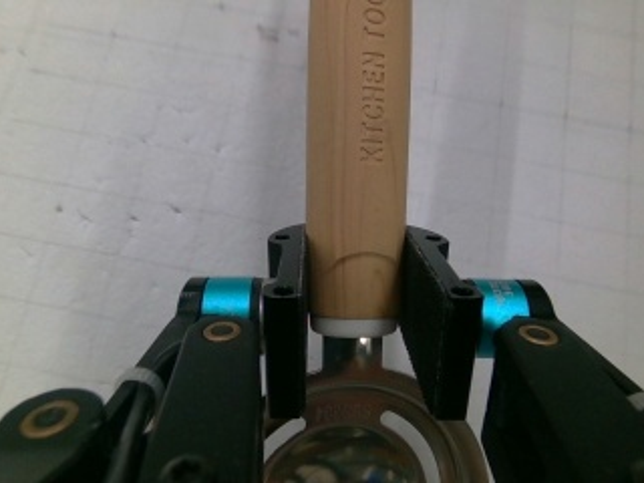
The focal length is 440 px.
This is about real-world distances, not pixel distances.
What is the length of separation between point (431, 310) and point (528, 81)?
4.96 inches

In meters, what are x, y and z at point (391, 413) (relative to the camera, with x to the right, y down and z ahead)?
(0.013, 0.033, 0.084)

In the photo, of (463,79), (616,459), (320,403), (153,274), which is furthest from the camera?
(463,79)

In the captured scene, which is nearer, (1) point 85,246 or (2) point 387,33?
(2) point 387,33

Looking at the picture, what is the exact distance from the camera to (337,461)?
81 mm

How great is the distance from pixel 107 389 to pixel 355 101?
0.373 feet

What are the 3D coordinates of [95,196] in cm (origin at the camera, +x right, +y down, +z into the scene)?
(-7.6, -1.5, 14.5)

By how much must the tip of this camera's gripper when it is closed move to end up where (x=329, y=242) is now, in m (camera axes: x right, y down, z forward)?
(-0.006, -0.007, -0.031)

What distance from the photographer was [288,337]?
0.07m

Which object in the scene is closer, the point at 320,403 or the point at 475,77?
the point at 320,403

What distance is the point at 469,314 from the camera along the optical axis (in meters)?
0.07

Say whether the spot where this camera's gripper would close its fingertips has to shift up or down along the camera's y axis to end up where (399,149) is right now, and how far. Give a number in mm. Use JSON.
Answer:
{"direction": "up", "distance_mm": 25}

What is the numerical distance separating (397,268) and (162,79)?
119 mm

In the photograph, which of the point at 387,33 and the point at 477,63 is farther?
the point at 477,63

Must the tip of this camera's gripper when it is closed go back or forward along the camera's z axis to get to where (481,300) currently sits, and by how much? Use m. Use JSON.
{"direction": "back", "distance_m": 0.043}

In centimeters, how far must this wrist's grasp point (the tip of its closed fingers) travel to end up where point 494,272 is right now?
6.0

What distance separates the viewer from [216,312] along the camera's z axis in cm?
7.4

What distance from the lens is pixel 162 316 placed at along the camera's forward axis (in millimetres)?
138

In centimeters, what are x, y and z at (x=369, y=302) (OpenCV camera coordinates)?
(0.9, 1.1, 8.1)

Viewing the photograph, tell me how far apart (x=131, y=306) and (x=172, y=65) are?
8.7 centimetres

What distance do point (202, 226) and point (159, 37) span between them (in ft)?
0.24

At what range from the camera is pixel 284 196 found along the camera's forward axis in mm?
148

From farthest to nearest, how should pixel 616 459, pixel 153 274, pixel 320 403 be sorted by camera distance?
pixel 153 274 > pixel 320 403 > pixel 616 459

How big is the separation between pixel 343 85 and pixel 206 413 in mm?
60

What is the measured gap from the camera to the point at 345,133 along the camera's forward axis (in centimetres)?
8.1

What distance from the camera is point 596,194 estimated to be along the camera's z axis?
0.505 ft

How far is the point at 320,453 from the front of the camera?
0.08 metres
